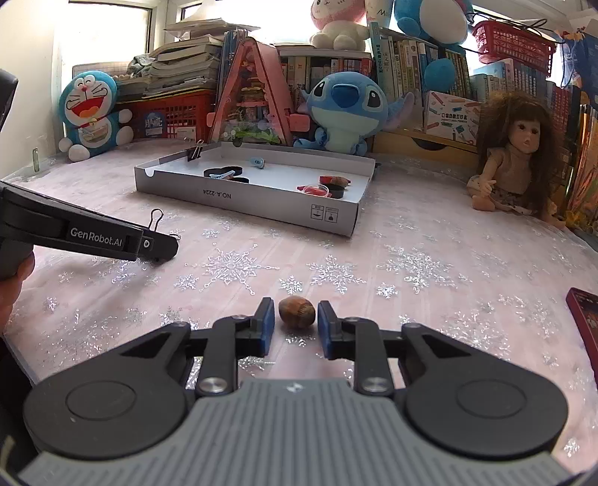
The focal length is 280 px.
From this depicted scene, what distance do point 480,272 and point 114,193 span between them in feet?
1.53

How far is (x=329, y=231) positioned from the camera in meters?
0.27

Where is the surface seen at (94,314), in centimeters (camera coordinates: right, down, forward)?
(-14.0, 5.3, 15.1)

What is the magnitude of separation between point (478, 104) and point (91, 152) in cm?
94.2

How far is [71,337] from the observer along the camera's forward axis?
12.9cm

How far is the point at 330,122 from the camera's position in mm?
459

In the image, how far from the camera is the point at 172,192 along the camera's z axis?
321 mm

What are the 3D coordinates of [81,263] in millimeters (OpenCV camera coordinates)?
(-195, 22, 197)

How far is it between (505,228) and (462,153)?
0.23 metres

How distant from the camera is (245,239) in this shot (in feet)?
0.83

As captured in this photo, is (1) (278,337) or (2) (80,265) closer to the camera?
(1) (278,337)

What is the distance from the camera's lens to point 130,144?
0.62 metres

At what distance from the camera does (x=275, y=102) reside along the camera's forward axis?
464 mm

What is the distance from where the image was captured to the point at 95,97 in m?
0.51

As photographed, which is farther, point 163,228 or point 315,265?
point 163,228

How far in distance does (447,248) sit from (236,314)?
0.22 meters

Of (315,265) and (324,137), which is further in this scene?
(324,137)

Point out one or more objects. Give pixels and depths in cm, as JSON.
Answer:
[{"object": "brown hazelnut", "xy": [296, 311], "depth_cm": 14.9}]
